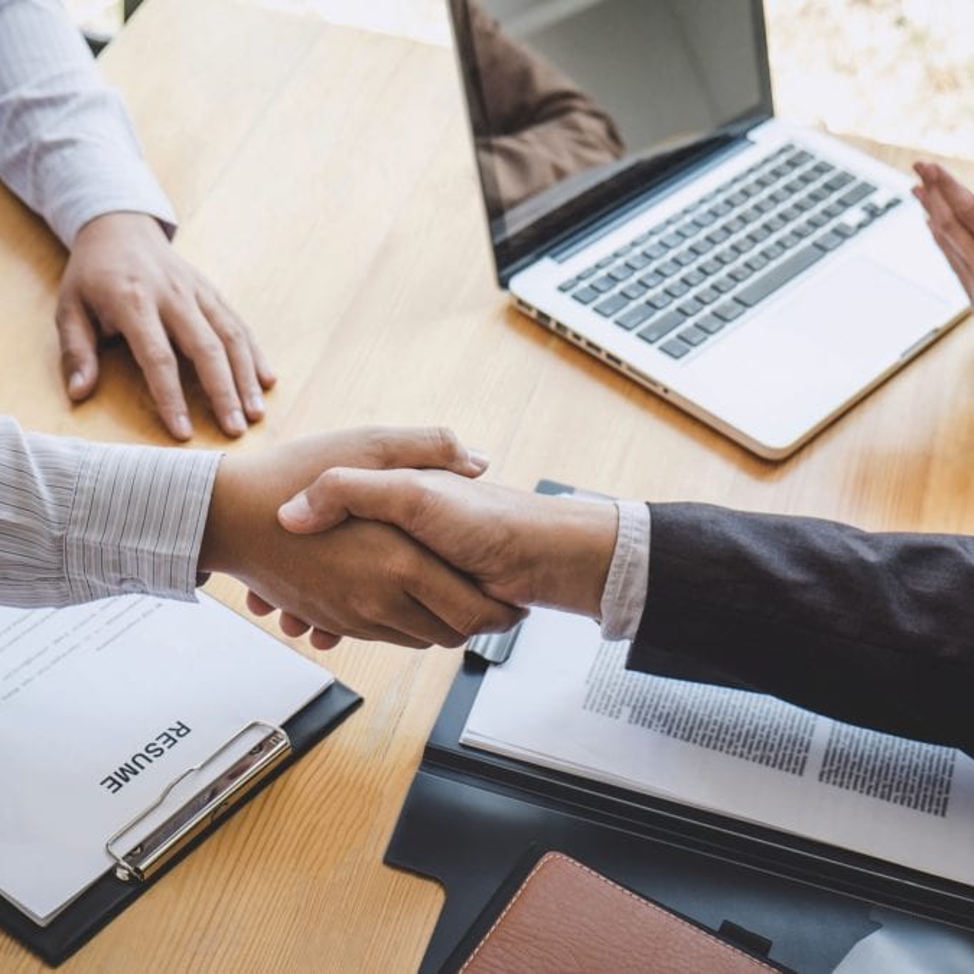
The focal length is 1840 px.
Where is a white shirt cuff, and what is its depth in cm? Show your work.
Location: (139, 521)
Edges: (82, 600), (182, 450)
Span in pixels = √((182 - 82)² + (600 - 450)²) = 180 px
Physical span ≈ 9.0 cm
Depth = focal length × physical span / span in pixels = 1840 × 9.0 / 180 = 92.0 cm
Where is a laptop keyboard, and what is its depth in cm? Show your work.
Location: (729, 251)
Edges: (600, 313), (863, 179)
Span in pixels = √((863 - 600)² + (313 - 179)²) = 295 px
Physical span ≈ 18.4 cm
Depth = focal length × physical span / span in pixels = 1840 × 18.4 / 295 = 114.8 cm
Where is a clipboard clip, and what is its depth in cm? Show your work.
Location: (199, 803)
Edges: (113, 875), (284, 732)
Span in pixels = √((284 - 113)² + (875 - 732)²) = 223 px
Physical span ≈ 10.5 cm
Depth = focal length × physical span / span in pixels = 1840 × 10.5 / 223 = 86.6 cm
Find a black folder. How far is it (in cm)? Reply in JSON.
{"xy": [678, 862], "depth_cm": 86.6}
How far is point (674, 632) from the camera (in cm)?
91.6
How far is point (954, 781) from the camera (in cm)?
90.9
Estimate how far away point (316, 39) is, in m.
1.35
